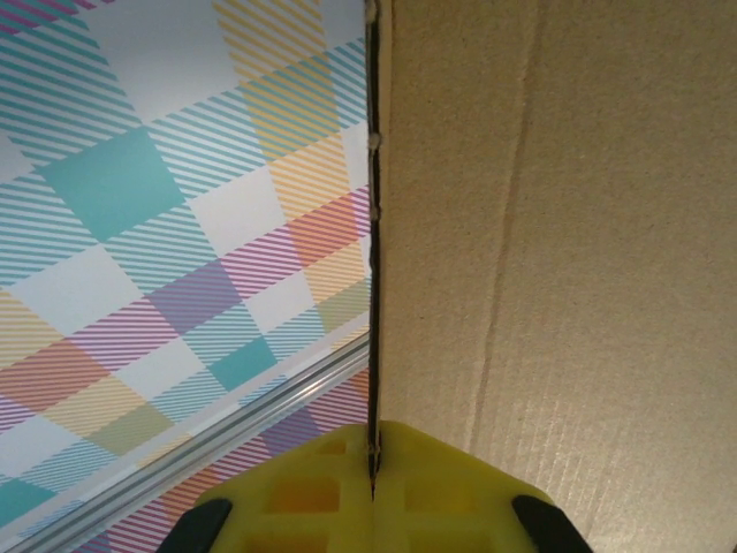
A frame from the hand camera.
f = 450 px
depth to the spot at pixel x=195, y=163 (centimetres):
42.0
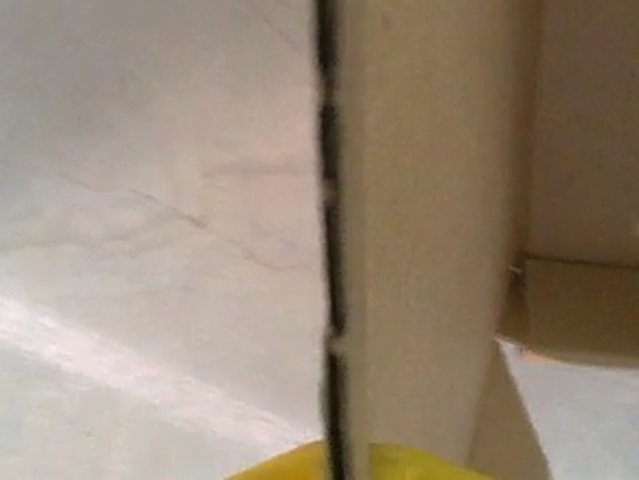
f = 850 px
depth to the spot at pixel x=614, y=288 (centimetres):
26.7
